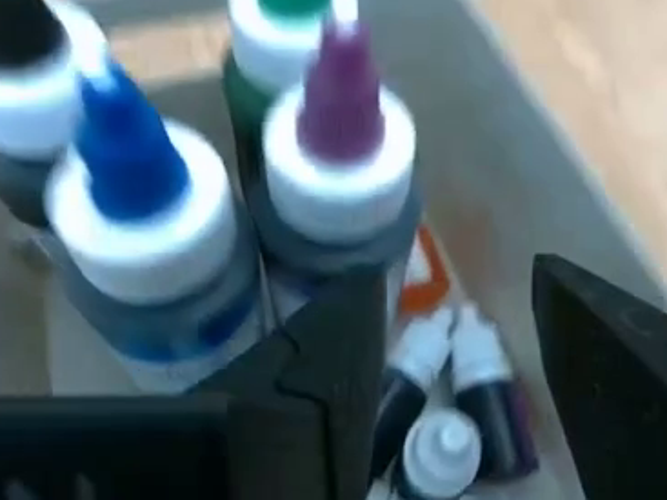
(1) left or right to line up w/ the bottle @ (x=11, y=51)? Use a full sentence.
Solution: To line up with the bottle @ (x=11, y=51), the gripper must shift left.
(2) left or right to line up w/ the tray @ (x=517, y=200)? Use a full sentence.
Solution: To line up with the tray @ (x=517, y=200), the gripper must shift right.
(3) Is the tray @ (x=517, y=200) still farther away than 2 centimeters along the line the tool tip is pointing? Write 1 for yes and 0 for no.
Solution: 1
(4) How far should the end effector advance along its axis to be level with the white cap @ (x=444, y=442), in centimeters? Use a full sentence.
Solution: The approach depth from the fingertips to the white cap @ (x=444, y=442) is about 2.2 centimeters.
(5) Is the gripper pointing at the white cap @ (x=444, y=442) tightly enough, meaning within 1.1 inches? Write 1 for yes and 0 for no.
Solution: 0
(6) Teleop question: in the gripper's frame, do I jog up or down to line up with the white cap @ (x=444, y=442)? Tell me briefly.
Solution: The gripper should go down.
